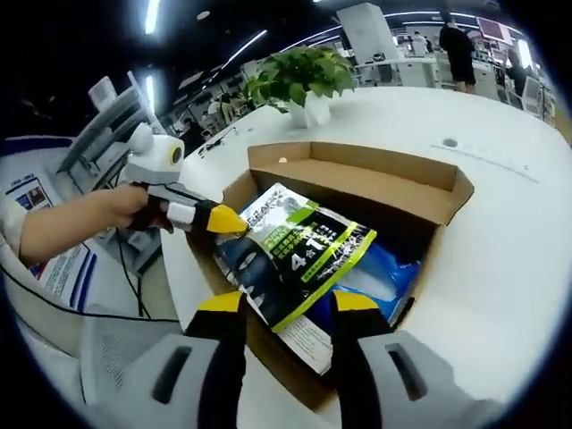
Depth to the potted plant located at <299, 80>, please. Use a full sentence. In this image, the depth of the potted plant located at <299, 80> is roughly 46.2 centimeters.
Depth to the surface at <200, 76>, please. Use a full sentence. In this image, the depth of the surface at <200, 76> is roughly 453.8 centimeters.
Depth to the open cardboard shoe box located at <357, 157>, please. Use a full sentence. In this image, the depth of the open cardboard shoe box located at <357, 157> is roughly 30.7 centimeters.
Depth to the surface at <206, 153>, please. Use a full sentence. In this image, the depth of the surface at <206, 153> is roughly 107.2 centimeters.
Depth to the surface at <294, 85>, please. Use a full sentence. In this image, the depth of the surface at <294, 85> is roughly 43.6 centimeters.
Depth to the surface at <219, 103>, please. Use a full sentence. In this image, the depth of the surface at <219, 103> is roughly 479.0 centimeters.
